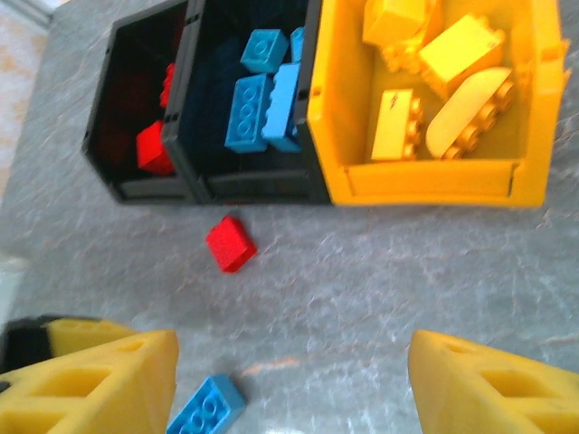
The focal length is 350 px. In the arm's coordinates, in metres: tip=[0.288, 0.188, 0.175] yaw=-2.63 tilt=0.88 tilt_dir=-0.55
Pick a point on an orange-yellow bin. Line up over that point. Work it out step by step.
Orange-yellow bin: pixel (434, 181)
Where the gripper would land: (421, 329)
Gap right in the picture ≈ 0.023 m
Gap up in the picture ≈ 0.082 m
Picture right, in the arm's axes = (cos(yaw), sin(yaw)) = (cos(-2.63), sin(-2.63)) = (-0.872, -0.490)
Picture up, in the arm's axes = (-sin(yaw), cos(yaw)) = (0.490, -0.872)
Move = gap right × picture right + gap up × picture up = 0.023 × (-0.872, -0.490) + 0.082 × (0.490, -0.872) = (0.020, -0.083) m
Goal = tip + move = (0.288, 0.188) + (0.020, -0.083) = (0.308, 0.105) m
Distance to move = √(0.020² + (-0.083)²) = 0.085 m
Lined up already (within 0.02 m)? 0.085 ≥ 0.02, so no
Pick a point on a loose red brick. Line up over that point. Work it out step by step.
Loose red brick: pixel (230, 242)
Where the gripper would land: (421, 329)
Gap right in the picture ≈ -0.145 m
Gap up in the picture ≈ 0.068 m
Picture right, in the arm's axes = (cos(yaw), sin(yaw)) = (cos(-2.63), sin(-2.63)) = (-0.872, -0.490)
Picture up, in the arm's axes = (-sin(yaw), cos(yaw)) = (0.490, -0.872)
Move = gap right × picture right + gap up × picture up = -0.145 × (-0.872, -0.490) + 0.068 × (0.490, -0.872) = (0.160, 0.012) m
Goal = tip + move = (0.288, 0.188) + (0.160, 0.012) = (0.448, 0.200) m
Distance to move = √(0.160² + 0.012²) = 0.160 m
Lined up already (within 0.02 m)? 0.160 ≥ 0.02, so no
